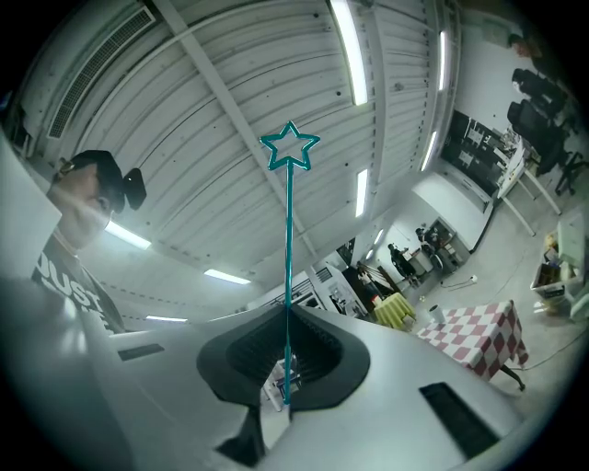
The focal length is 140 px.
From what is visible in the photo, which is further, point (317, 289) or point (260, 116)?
point (317, 289)

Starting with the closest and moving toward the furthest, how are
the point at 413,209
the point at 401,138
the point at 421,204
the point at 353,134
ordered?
the point at 353,134 → the point at 401,138 → the point at 421,204 → the point at 413,209

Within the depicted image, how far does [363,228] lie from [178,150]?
450.4 cm

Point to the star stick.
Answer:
(287, 240)

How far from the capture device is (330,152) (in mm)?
1859

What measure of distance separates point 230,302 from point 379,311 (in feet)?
13.936

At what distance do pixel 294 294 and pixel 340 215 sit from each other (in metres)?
2.311

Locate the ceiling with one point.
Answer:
(213,83)

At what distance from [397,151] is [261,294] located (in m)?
5.607

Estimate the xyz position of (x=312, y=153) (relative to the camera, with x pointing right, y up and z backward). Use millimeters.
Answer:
(260, 1140, -1763)

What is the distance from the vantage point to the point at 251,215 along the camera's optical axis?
210.1 centimetres

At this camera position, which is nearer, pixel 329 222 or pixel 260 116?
pixel 260 116

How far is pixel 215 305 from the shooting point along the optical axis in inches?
153.13

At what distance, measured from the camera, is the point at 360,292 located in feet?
17.963

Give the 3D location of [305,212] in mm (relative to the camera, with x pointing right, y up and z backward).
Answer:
(219, 448, -2644)

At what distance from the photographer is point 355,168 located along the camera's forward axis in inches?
91.67

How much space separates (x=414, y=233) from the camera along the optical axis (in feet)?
12.019

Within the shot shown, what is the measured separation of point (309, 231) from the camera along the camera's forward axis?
321.5cm

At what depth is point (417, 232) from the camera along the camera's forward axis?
9.580 ft
